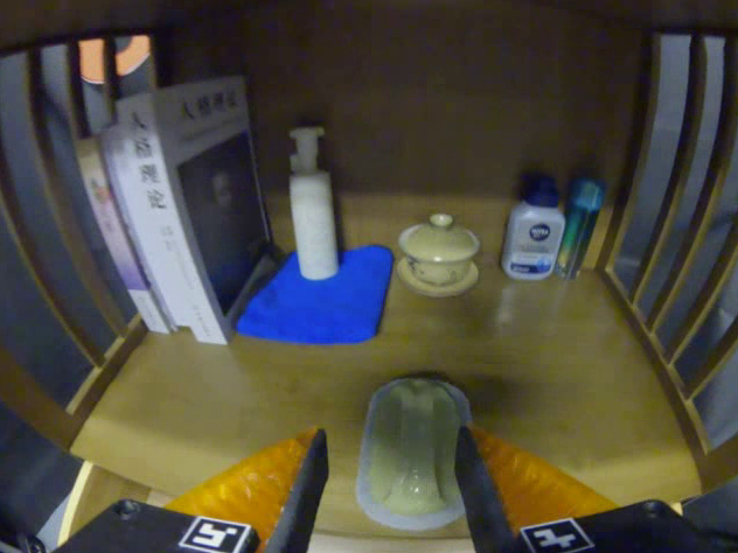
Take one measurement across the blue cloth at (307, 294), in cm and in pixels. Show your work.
Real span ≈ 13.3 cm
Edges: (256, 294), (385, 294)
Apparent span = 385 - 256 = 129 px
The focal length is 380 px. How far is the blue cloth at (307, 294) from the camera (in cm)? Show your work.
Depth = focal length · real span / apparent span = 380 · 13.3 / 129 = 39.2 cm
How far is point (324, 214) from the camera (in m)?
0.38
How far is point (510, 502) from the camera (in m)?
0.09
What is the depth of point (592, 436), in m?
0.25
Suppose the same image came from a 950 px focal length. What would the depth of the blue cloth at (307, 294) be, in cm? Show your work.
Depth = focal length · real span / apparent span = 950 · 13.3 / 129 = 97.9 cm
